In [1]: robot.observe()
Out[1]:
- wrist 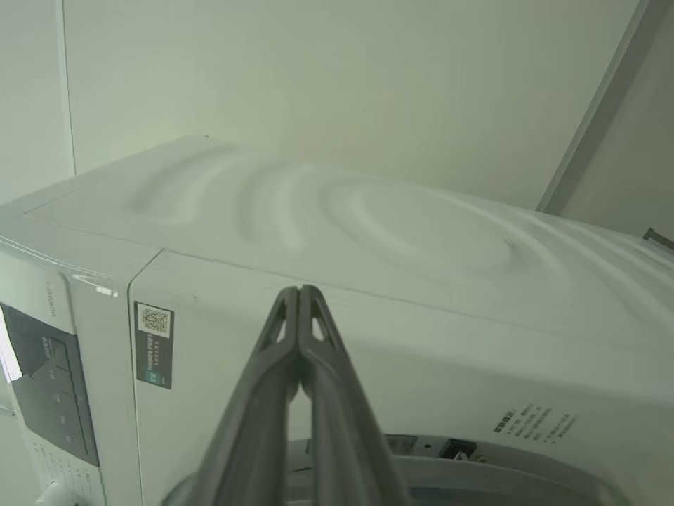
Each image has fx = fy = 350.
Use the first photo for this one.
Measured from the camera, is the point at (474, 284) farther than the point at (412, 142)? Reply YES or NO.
NO.
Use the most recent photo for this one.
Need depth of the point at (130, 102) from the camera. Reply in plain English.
The point at (130, 102) is at a depth of 19.6 inches.
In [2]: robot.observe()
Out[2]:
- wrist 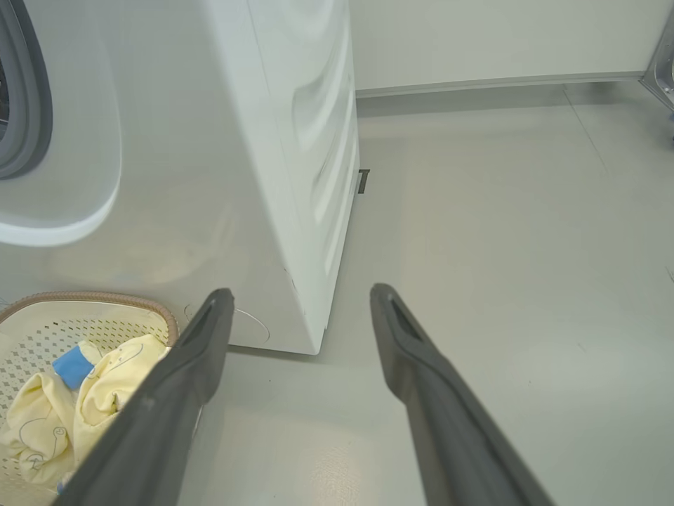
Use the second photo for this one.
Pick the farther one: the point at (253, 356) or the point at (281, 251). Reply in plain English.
Between the point at (253, 356) and the point at (281, 251), the object deeper in the scene is the point at (253, 356).
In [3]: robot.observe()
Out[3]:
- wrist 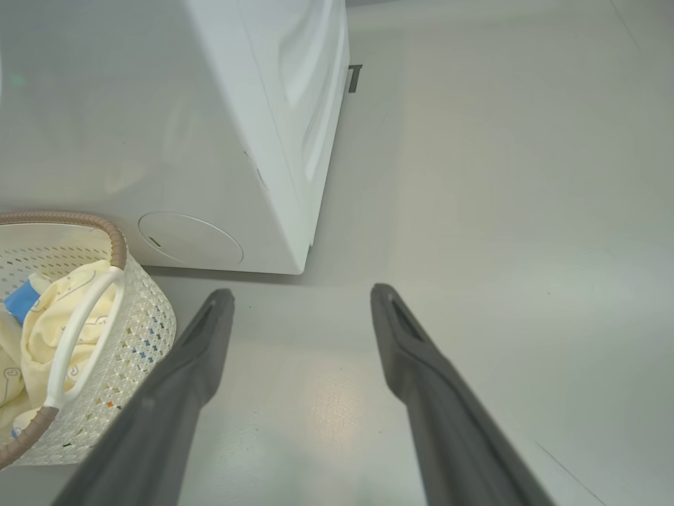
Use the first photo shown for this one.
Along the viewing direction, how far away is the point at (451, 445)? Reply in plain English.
The z-distance from the camera to the point at (451, 445) is 8.4 inches.
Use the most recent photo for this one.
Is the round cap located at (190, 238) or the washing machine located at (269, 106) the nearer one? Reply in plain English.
Depth-wise, of the round cap located at (190, 238) and the washing machine located at (269, 106), the nearer is the washing machine.
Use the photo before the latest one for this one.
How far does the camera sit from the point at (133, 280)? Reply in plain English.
Relative to the camera, the point at (133, 280) sits at a depth of 14.3 inches.
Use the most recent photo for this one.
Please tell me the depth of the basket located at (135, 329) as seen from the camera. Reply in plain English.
The image puts the basket located at (135, 329) at a depth of 11.2 inches.
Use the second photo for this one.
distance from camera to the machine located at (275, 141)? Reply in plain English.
The depth at the machine located at (275, 141) is 10.0 inches.
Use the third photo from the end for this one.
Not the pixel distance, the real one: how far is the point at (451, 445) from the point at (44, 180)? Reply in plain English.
The point at (451, 445) and the point at (44, 180) sit about 28.3 inches from each other.
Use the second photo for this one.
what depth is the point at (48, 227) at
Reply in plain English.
The distance from the camera to the point at (48, 227) comes out to 13.5 inches.
